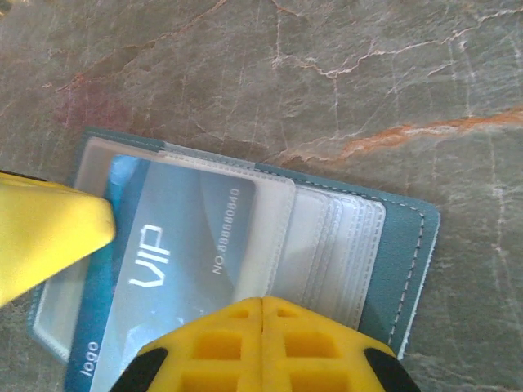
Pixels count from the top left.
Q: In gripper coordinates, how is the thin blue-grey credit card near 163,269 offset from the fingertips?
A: left: 3.3 cm; up: 0.6 cm; forward: 1.3 cm
